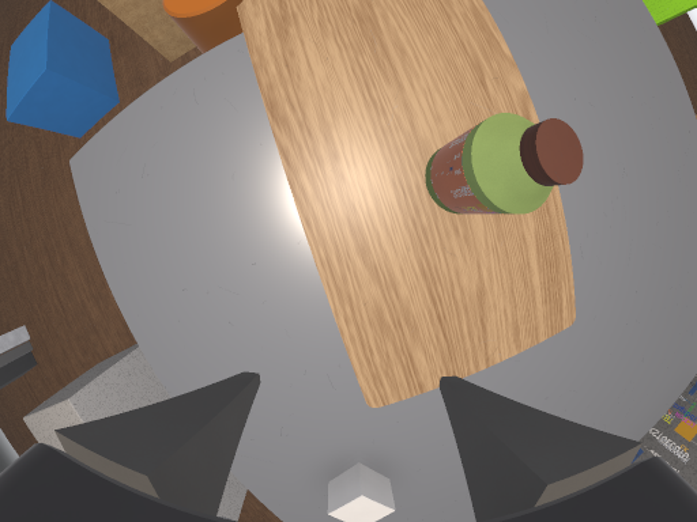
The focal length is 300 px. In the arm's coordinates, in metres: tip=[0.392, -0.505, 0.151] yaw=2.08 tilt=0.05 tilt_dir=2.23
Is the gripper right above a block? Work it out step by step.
Block: pixel (360, 495)
Going straight down, the gripper lands at: (343, 293)
Error right in the picture ≈ 0.017 m
Error up in the picture ≈ -0.188 m
Picture right, in the arm's axes = (cos(yaw), sin(yaw)) = (cos(2.08), sin(2.08)) = (-0.487, 0.873)
Picture up, in the arm's axes = (-sin(yaw), cos(yaw)) = (-0.873, -0.487)
Move = error right · picture right + error up · picture up = 0.017 · (-0.487, 0.873) + (-0.188) · (-0.873, -0.487) = (0.156, 0.106) m
Goal = tip + move = (0.392, -0.505) + (0.156, 0.106) = (0.548, -0.399) m
Length of the move = √(0.156² + 0.106²) = 0.189 m
Lined up (within 0.02 m)? 0.189 ≥ 0.02, so no
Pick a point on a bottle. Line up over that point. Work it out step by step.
Bottle: pixel (504, 166)
Going straight down, the gripper lands at: (343, 293)
Error right in the picture ≈ 0.072 m
Error up in the picture ≈ 0.087 m
Picture right, in the arm's axes = (cos(yaw), sin(yaw)) = (cos(2.08), sin(2.08)) = (-0.487, 0.873)
Picture up, in the arm's axes = (-sin(yaw), cos(yaw)) = (-0.873, -0.487)
Move = error right · picture right + error up · picture up = 0.072 · (-0.487, 0.873) + 0.087 · (-0.873, -0.487) = (-0.111, 0.020) m
Goal = tip + move = (0.392, -0.505) + (-0.111, 0.020) = (0.281, -0.485) m
Length of the move = √((-0.111)² + 0.020²) = 0.113 m
Lined up already (within 0.02 m)? 0.113 ≥ 0.02, so no
